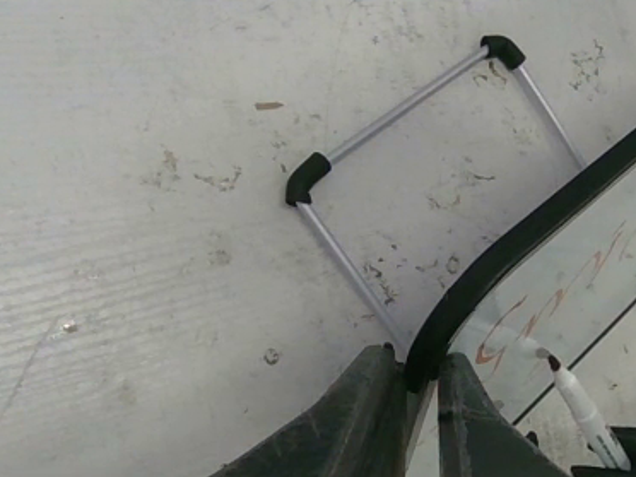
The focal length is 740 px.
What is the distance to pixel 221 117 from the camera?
1.080 ft

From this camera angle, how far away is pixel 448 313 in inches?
4.99

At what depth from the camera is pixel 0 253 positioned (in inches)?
11.40

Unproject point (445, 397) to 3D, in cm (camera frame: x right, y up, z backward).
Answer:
(2.0, -2.5, -11.4)

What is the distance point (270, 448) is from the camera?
0.093 meters

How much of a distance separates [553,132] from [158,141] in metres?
0.206

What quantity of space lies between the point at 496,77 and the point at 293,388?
0.195 metres

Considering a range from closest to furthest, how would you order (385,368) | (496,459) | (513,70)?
(496,459), (385,368), (513,70)

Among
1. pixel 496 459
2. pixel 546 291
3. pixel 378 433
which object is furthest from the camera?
pixel 546 291

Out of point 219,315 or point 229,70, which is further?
point 229,70

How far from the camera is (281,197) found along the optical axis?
1.086ft

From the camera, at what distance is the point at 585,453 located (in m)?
0.344

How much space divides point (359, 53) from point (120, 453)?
20.6cm

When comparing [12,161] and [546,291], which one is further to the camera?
[12,161]

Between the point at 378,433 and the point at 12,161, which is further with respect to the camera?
the point at 12,161

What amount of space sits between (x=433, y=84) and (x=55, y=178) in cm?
17.9

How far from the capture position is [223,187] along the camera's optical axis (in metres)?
0.323

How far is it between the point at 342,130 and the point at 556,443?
0.596 feet

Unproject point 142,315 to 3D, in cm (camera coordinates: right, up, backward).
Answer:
(-6.6, -3.0, -30.2)

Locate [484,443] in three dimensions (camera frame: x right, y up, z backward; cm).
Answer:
(2.1, -2.6, -9.0)

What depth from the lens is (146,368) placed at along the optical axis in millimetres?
298

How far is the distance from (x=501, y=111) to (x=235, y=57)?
0.140m

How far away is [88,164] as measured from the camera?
0.307 metres
